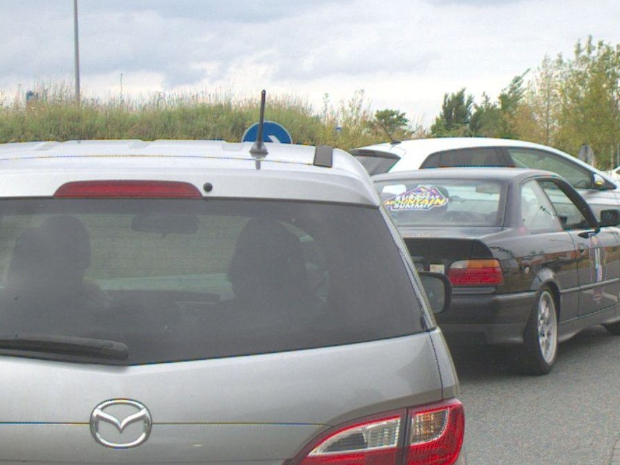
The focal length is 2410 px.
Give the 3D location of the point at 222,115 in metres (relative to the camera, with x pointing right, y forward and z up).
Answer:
(-1.23, 33.96, 1.64)

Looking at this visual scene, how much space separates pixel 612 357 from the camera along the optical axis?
16921 mm

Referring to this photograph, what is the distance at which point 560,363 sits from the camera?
15.8m

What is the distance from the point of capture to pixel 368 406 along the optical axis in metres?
5.69

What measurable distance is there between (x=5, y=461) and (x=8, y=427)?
0.32 feet

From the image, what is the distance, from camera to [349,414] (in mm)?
5647

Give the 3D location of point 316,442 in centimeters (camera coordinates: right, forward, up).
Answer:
(2, 564, -49)

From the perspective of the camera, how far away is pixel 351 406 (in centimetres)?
566

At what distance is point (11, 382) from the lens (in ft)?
18.4

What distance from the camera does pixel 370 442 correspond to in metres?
5.61

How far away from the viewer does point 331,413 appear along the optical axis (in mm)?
5650

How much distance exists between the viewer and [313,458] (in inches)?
221

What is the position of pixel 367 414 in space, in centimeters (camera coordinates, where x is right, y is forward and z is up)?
(13, 563, -42)
